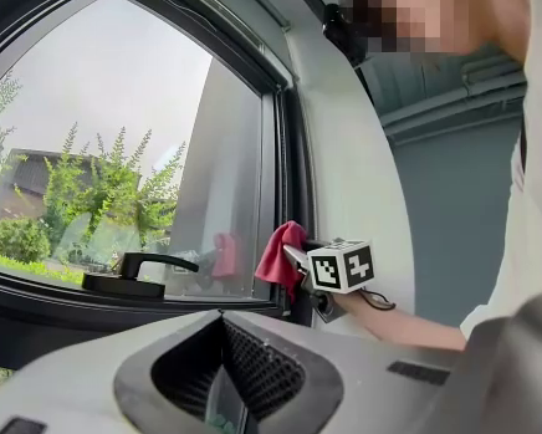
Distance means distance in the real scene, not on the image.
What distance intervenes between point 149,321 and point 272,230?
358 millimetres

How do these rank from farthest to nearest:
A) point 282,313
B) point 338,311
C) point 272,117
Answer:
point 272,117 → point 282,313 → point 338,311

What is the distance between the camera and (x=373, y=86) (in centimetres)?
142.2

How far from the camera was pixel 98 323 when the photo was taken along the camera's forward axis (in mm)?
126

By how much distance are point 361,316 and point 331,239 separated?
0.731ft

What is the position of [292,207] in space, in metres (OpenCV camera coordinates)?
(0.059, -0.027, 0.518)

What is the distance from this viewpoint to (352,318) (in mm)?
403

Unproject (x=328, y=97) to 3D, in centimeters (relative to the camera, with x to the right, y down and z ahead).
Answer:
(21.6, -40.6, 60.2)

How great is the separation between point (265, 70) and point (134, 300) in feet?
2.519

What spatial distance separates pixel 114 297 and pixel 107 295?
0.033ft

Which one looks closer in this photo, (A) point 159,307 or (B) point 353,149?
(A) point 159,307

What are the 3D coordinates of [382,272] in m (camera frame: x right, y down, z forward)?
(0.249, 0.120, 0.400)

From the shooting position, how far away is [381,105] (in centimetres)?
159.7

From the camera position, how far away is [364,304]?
0.295m

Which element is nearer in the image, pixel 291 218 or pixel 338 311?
pixel 338 311

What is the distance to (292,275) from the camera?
438mm

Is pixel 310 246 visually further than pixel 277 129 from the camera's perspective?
No

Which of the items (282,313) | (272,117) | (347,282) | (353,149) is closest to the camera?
(347,282)

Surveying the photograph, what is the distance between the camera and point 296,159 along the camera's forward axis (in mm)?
572

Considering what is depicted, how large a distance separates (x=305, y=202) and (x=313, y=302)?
0.263 m

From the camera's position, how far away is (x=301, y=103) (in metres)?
0.658

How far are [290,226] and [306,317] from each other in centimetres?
22.4

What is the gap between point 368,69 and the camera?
1272 millimetres
